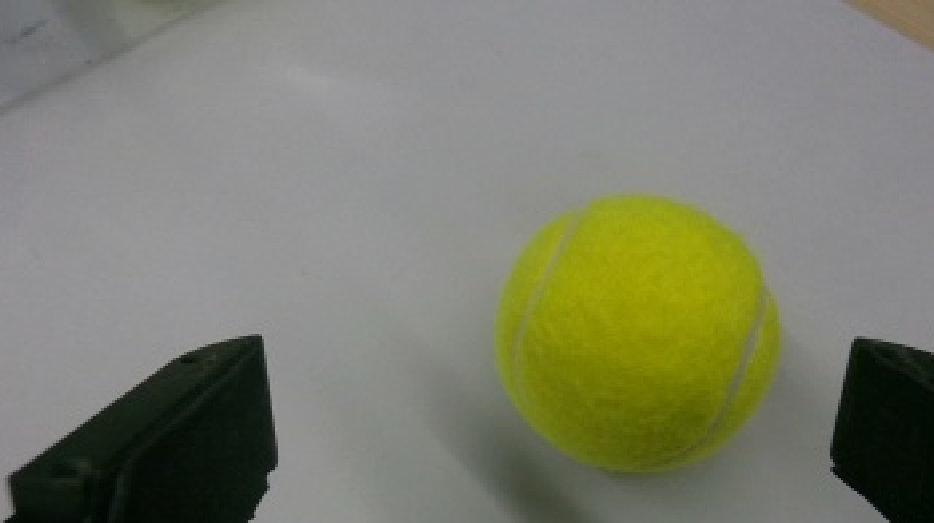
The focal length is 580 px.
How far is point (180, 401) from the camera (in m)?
0.068
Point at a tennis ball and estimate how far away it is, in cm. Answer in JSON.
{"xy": [639, 321], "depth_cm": 11.3}
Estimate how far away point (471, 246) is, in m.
0.194
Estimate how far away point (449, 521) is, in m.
0.159
